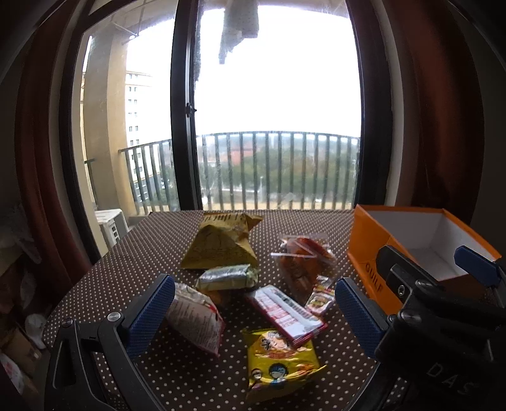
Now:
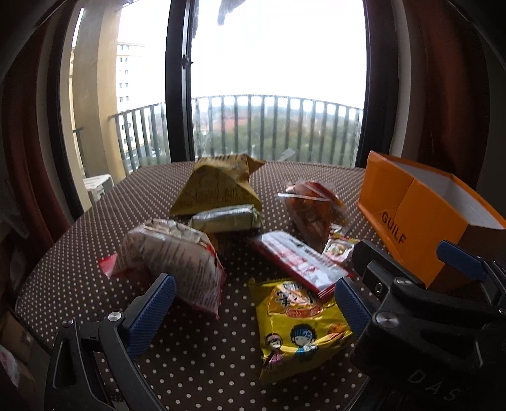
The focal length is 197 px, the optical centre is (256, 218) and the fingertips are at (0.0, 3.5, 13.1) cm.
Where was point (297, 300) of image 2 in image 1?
[276, 346]
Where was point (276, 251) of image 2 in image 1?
[265, 306]
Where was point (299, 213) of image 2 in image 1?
[288, 270]
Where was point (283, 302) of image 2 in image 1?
[266, 346]
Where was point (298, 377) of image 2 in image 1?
[276, 400]
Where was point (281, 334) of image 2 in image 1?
[262, 369]
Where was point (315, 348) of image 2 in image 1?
[285, 381]
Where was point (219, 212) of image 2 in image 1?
[220, 273]
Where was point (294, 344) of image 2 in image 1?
[271, 377]
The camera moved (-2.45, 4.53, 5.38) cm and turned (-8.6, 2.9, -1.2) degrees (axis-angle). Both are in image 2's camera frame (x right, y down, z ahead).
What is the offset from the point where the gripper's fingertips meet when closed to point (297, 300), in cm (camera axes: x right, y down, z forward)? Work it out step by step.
In image 1: (276, 346)
Lens distortion: noticeable, but triangulation still works here
Without the rotation = (276, 346) rotated by (8.6, -2.9, 1.2) degrees = (263, 307)
Disparity in x = 263 - 297 = -34 px
Pixels from centre = 263 - 256 = 7 px
Depth = (focal length * move right - pixels from centre * move ahead) / disparity = (197 * (-2.45) - 7 * 5.38) / (-34) = (-482.65 - 37.66) / (-34) = -520.31 / (-34) = 15.3 cm
Right of the camera ~ 3.5 cm
Down from the camera ~ 6.9 cm
Offset = (right, down, depth) - fingertips = (3.5, 6.9, 15.3) - (0.0, 3.5, 13.1) = (3.5, 3.4, 2.2) cm
Would the fingertips close on that exact spot? no
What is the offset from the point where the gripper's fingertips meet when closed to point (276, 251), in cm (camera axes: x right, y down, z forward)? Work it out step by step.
In image 1: (265, 306)
Lens distortion: small
Without the rotation = (265, 306) rotated by (8.6, -2.9, 1.2) degrees = (253, 273)
Disparity in x = 253 - 276 = -23 px
Pixels from centre = 253 - 256 = -3 px
Depth = (focal length * move right - pixels from centre * move ahead) / disparity = (197 * (-2.45) - (-3) * 5.38) / (-23) = (-482.65 - (-16.14)) / (-23) = -466.51 / (-23) = 20.3 cm
Right of the camera = (x - centre x) * depth / focal length = (276 - 256) * 20.3 / 197 = 2.1 cm
Down from the camera = (y - centre y) * depth / focal length = (251 - 218) * 20.3 / 197 = 3.4 cm
Offset = (right, down, depth) - fingertips = (2.1, 3.4, 20.3) - (0.0, 3.5, 13.1) = (2.1, -0.1, 7.2) cm
Would the fingertips close on that exact spot? no
